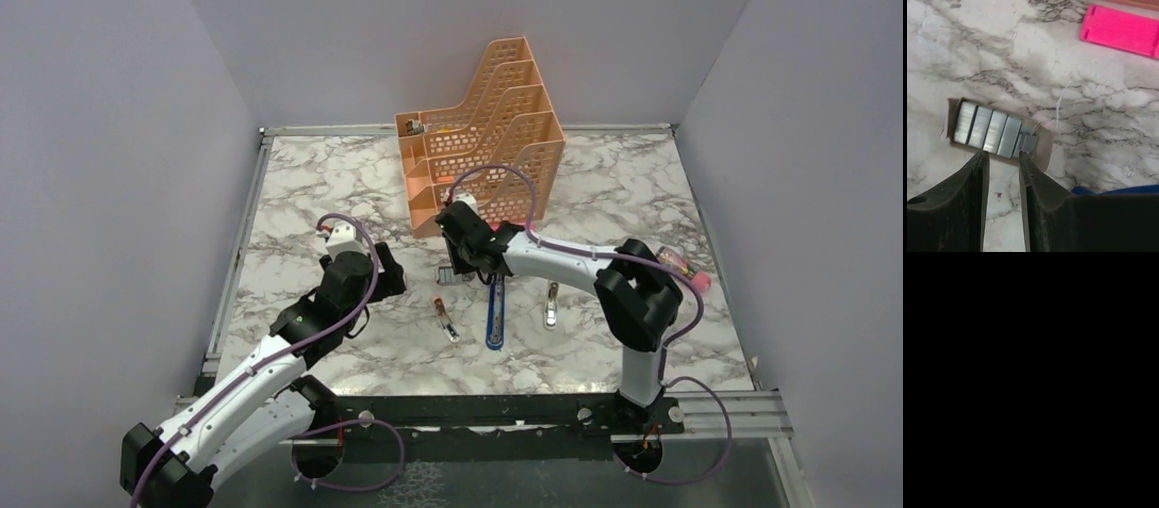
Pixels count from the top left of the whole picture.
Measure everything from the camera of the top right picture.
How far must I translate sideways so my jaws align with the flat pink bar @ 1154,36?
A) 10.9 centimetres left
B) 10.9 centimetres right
B
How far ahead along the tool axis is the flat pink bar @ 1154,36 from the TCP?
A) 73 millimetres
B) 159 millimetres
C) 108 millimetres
A
